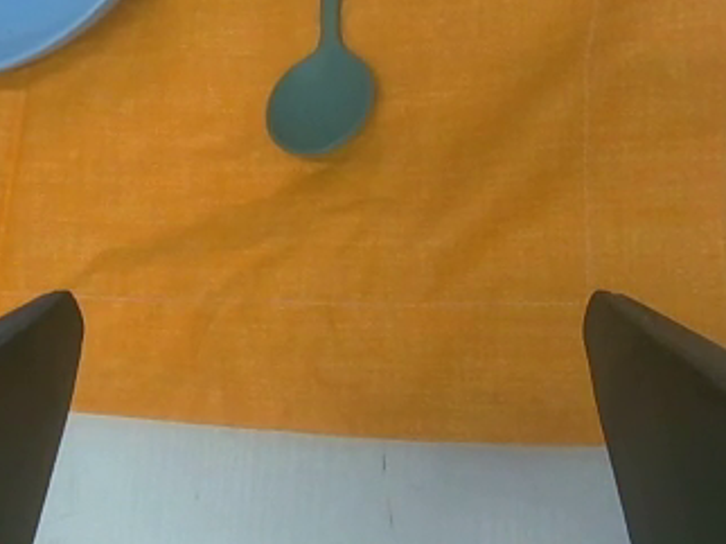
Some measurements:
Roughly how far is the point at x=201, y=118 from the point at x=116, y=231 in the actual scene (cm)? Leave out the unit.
5.6

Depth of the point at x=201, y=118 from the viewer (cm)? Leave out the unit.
33.9

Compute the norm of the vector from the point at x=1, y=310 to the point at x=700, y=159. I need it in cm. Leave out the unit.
27.0

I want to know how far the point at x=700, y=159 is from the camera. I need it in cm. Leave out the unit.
28.6

